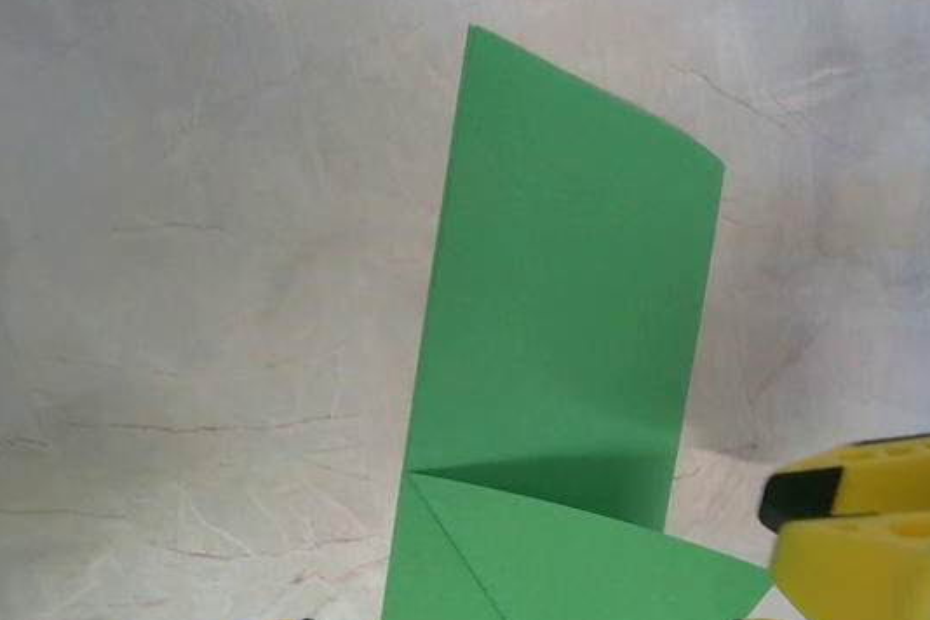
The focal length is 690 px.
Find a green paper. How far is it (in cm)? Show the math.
Location: (582, 204)
Opposite edges: (533, 494), (598, 90)
Size in the image = √((598 - 533)² + (494 - 90)²) = 409 px
Actual size ≈ 10.4 cm
Distance from the camera = focal length × actual size / size in the image = 690 × 10.4 / 409 = 17.5 cm
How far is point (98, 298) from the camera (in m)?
0.106
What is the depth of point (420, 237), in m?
0.144
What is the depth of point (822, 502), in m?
0.194
